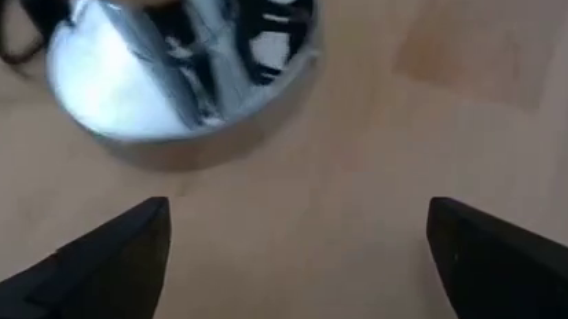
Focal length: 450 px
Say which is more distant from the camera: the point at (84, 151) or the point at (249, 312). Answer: The point at (84, 151).
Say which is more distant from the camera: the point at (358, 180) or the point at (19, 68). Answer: The point at (19, 68).
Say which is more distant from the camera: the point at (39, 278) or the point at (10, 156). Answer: The point at (10, 156).
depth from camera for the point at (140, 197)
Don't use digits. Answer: One hundred thirty-eight millimetres.
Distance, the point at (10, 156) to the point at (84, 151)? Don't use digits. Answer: Thirty millimetres.
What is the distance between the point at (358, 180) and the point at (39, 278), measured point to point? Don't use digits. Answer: Eighty-eight millimetres.
